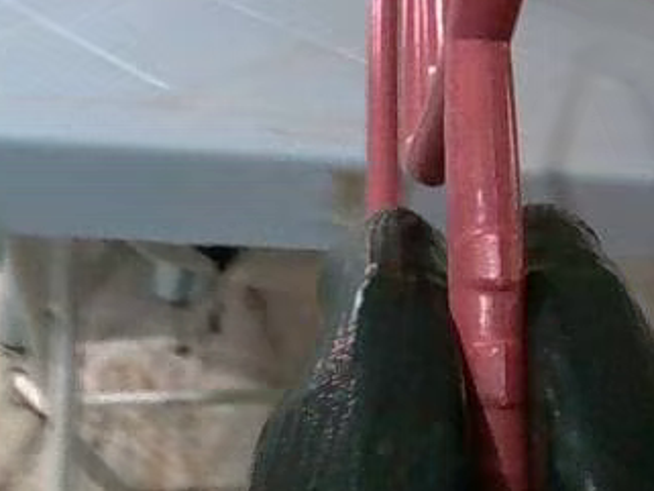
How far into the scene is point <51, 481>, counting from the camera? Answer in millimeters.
776
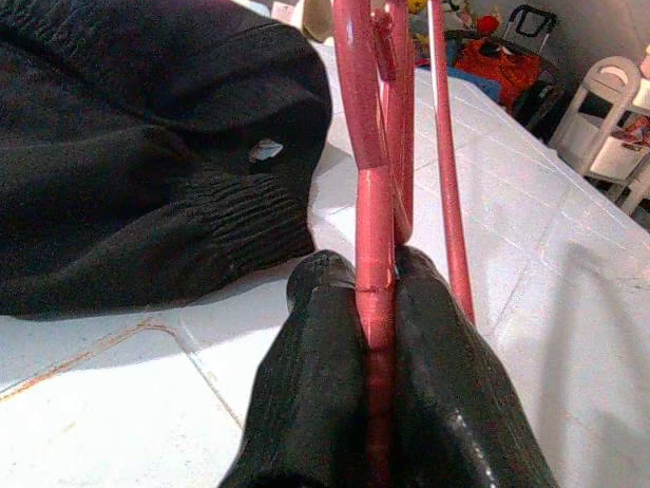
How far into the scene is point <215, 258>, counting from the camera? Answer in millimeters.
167
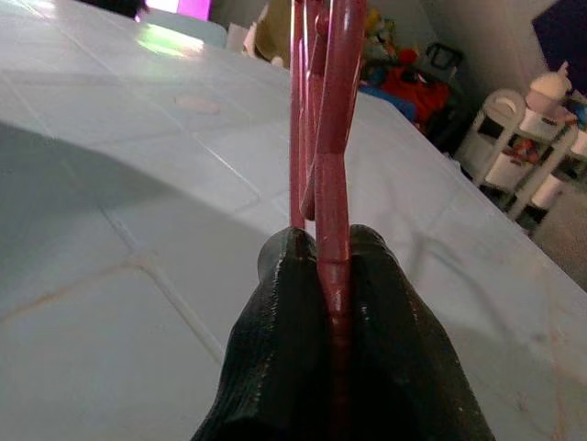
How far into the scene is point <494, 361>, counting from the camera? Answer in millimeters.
227
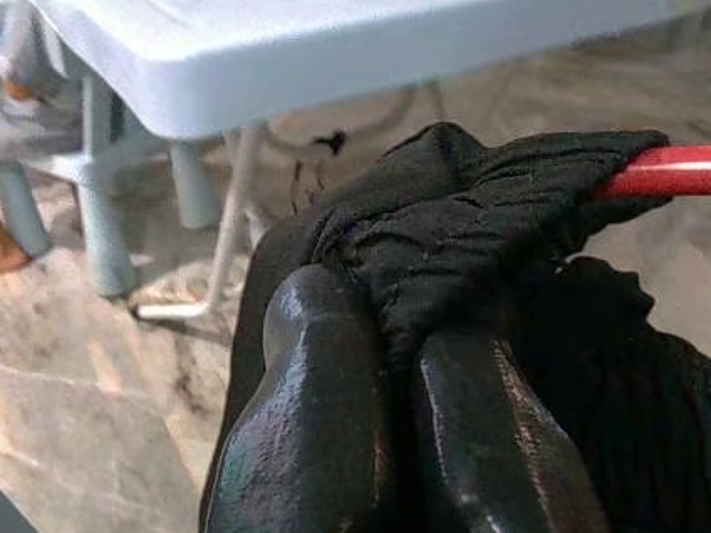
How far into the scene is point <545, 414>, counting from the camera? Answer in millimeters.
66
